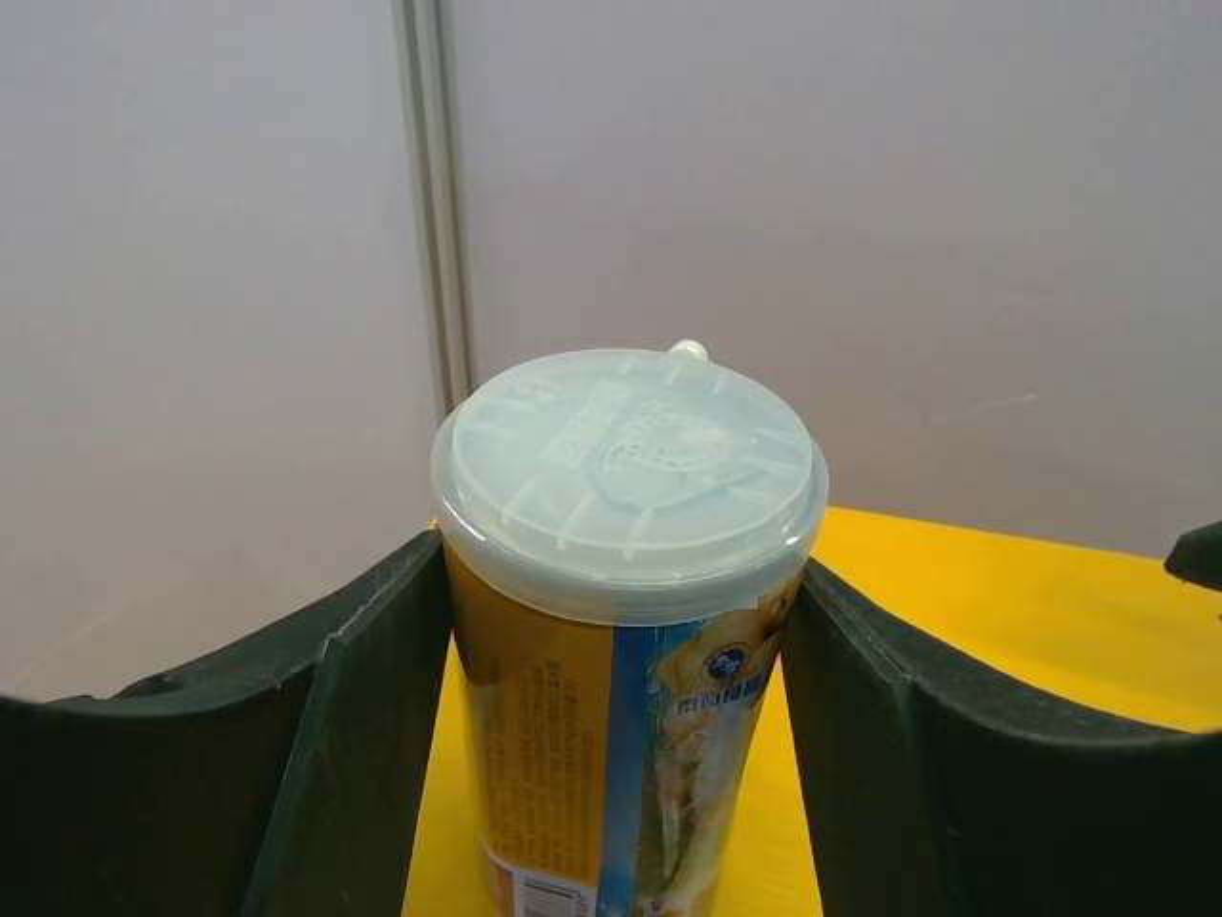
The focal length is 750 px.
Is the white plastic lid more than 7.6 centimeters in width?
No.
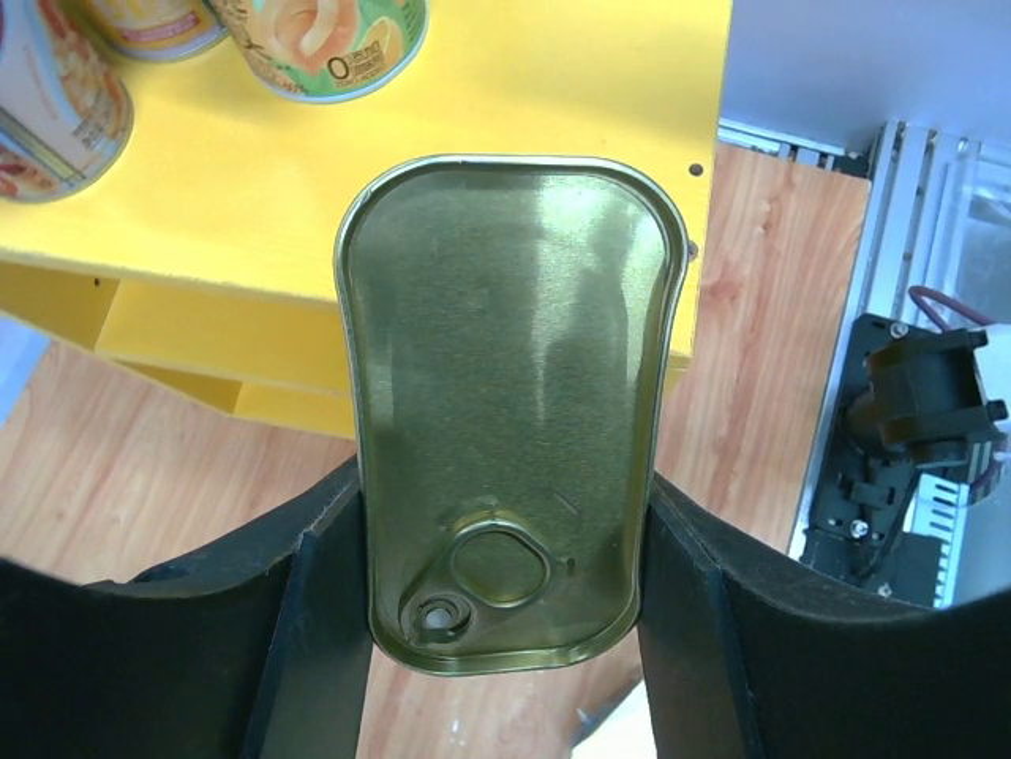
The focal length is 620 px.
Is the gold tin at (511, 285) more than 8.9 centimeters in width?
No.
